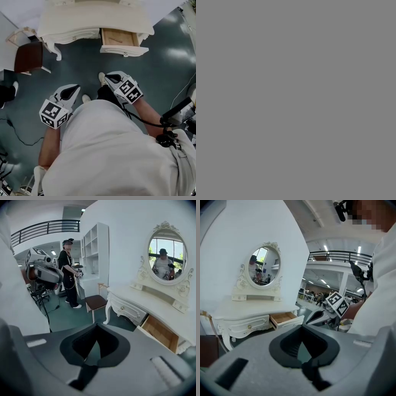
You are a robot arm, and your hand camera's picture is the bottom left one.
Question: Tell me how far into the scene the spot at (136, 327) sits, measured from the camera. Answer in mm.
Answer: Roughly 262 mm from the viewpoint.

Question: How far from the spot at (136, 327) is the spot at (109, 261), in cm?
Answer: Estimated: 115.6 cm.

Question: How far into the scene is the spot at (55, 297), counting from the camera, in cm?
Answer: 182.3 cm from the camera.

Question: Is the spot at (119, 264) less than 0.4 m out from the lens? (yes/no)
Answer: No.

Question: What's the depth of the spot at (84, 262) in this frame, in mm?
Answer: It's about 1458 mm away.

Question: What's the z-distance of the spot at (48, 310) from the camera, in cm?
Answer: The spot at (48, 310) sits about 129.0 cm away.

